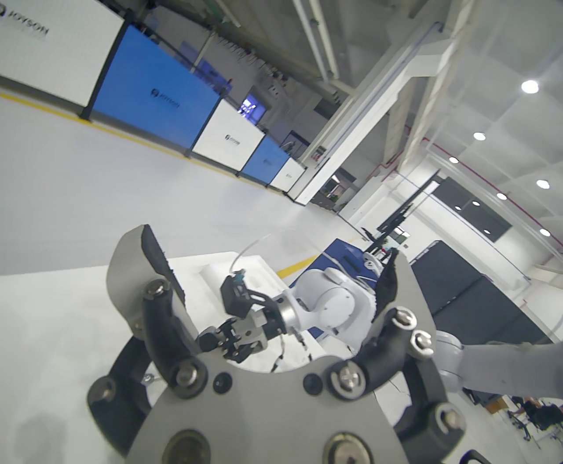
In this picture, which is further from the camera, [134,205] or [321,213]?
[321,213]

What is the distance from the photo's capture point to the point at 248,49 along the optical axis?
4.95m

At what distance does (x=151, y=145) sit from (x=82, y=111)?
882 mm

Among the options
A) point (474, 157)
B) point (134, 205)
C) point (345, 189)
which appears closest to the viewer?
point (134, 205)

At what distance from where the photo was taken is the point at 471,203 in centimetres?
523.0

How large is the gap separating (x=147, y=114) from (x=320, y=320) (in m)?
3.25

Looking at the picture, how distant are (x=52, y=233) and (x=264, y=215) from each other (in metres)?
2.75

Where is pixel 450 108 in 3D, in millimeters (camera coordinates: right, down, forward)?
(4121, -2883, 4448)

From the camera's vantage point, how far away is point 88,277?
1.284 feet

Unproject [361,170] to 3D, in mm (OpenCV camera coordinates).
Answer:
(3100, -2185, 6987)

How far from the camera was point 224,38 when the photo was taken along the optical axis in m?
4.71

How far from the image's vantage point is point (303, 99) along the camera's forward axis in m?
5.98

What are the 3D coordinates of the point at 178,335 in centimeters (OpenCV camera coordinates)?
(-3.2, 3.5, 7.3)

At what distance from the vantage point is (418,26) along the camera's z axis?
318.0 centimetres

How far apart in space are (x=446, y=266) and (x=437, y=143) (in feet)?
15.48

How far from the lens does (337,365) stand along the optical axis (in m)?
0.06

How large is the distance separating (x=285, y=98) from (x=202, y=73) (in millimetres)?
4039

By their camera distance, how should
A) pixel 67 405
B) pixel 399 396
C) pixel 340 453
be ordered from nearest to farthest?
pixel 340 453 → pixel 67 405 → pixel 399 396

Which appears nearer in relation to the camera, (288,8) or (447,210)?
(288,8)

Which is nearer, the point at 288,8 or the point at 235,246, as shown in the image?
the point at 235,246

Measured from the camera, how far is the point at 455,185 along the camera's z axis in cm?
546.4

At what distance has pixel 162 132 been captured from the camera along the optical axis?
114.79 inches

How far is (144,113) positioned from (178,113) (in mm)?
455
